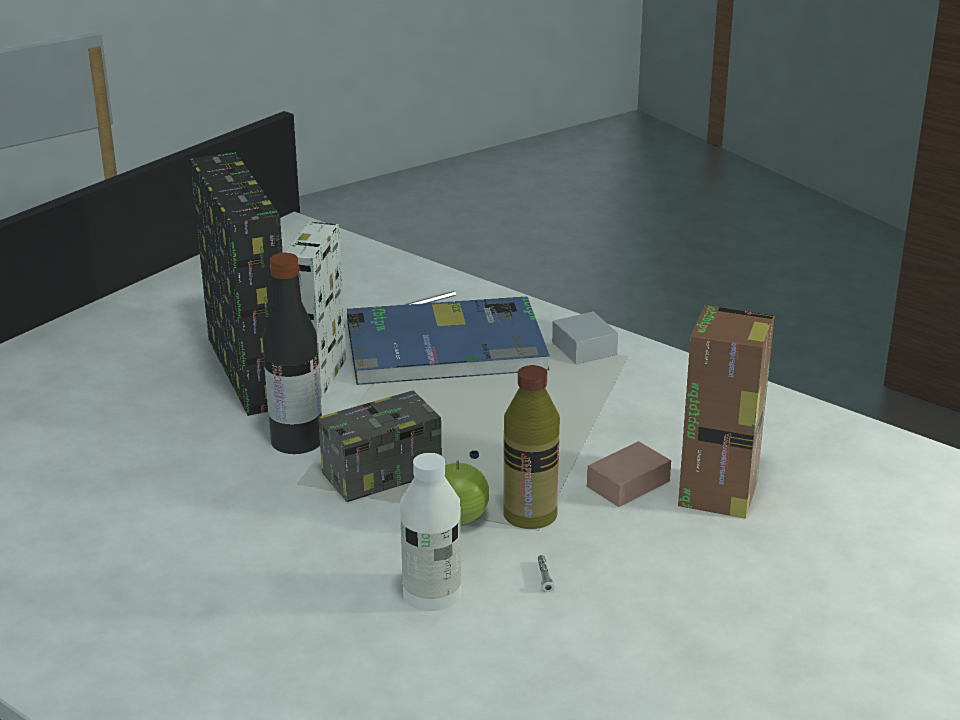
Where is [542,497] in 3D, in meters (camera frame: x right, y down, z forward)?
(0.065, 0.143, 1.597)

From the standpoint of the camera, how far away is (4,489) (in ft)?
5.523

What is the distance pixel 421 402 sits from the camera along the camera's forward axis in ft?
5.563

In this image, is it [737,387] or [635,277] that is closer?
[737,387]

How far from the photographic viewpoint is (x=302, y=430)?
1730 millimetres

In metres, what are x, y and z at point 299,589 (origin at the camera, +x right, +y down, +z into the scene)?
(-0.179, 0.228, 1.528)

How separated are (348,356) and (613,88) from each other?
3.385 meters

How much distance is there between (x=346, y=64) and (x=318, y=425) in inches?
115.46

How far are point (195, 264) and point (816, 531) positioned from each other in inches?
39.01

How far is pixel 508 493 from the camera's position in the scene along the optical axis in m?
1.607

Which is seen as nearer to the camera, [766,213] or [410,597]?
[410,597]

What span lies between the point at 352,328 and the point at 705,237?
2538mm

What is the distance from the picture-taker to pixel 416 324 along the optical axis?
6.450 feet

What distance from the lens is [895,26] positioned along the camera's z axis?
419.8cm

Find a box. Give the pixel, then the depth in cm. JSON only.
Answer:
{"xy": [725, 410], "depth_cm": 157.6}

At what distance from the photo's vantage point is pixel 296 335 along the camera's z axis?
5.495 feet

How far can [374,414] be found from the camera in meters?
1.674

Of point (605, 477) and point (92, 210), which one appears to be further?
point (92, 210)
